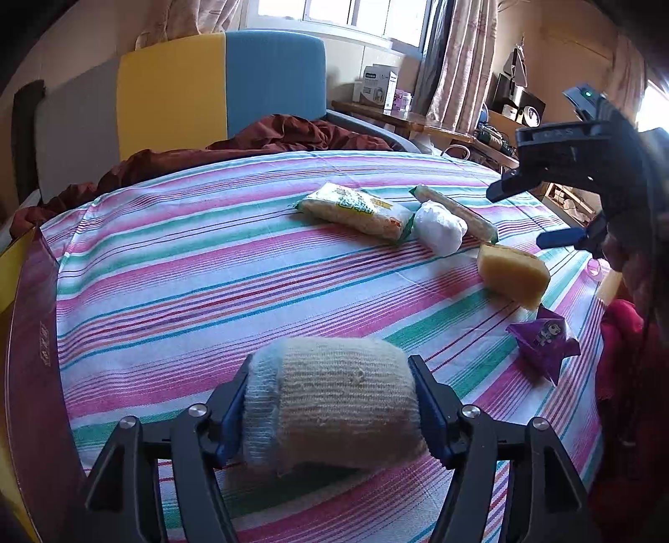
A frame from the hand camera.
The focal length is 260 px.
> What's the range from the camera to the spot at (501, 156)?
Roughly 47.2 in
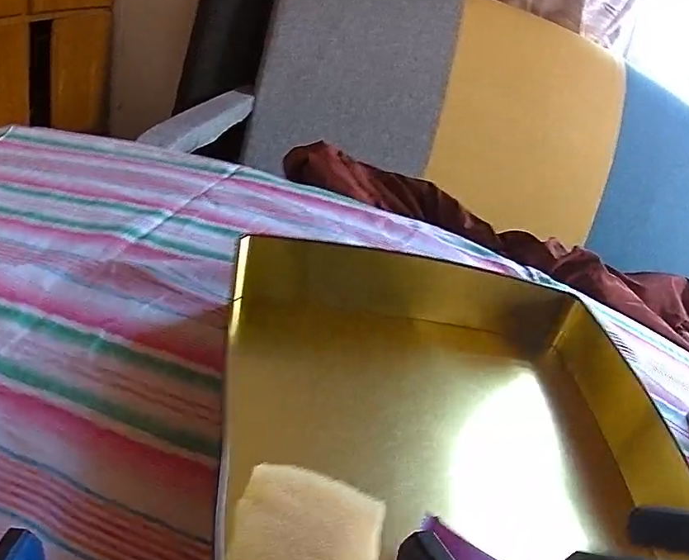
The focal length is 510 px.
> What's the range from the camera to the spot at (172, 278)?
Roughly 13.7 in
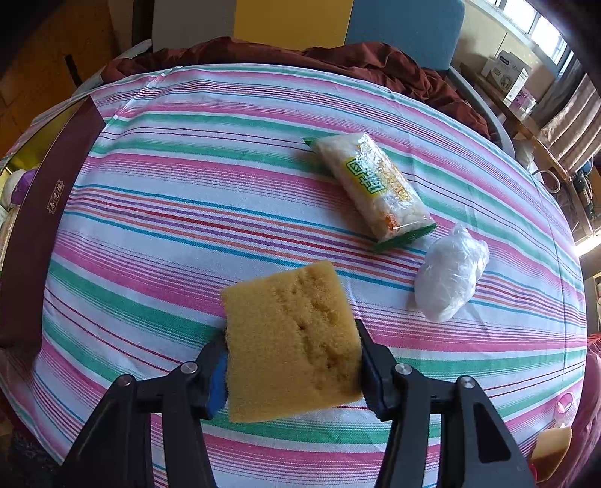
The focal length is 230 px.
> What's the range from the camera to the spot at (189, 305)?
Roughly 4.7 in
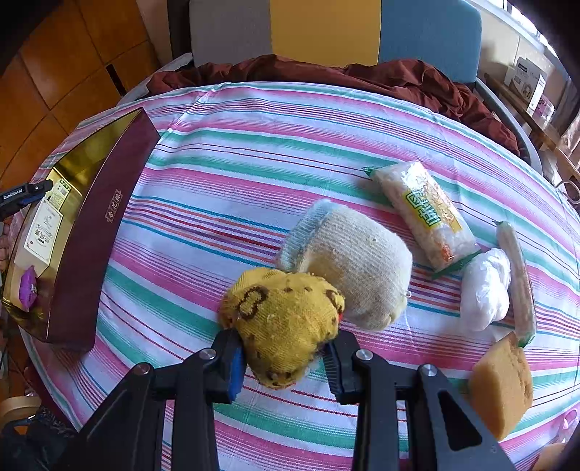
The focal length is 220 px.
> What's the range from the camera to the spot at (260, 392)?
Roughly 4.5 in
